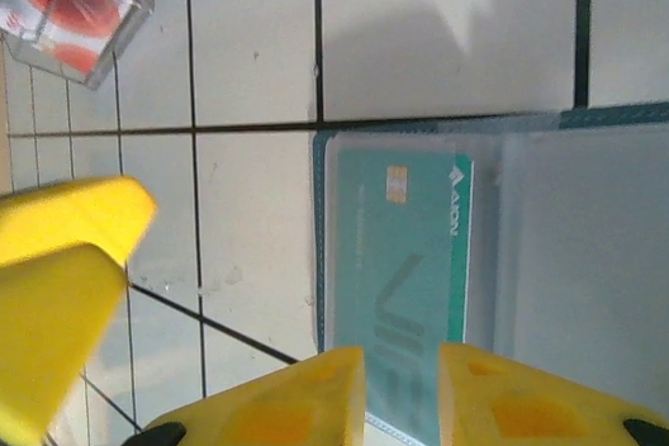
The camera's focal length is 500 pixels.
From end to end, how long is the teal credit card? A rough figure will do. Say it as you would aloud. Eighty-eight millimetres.
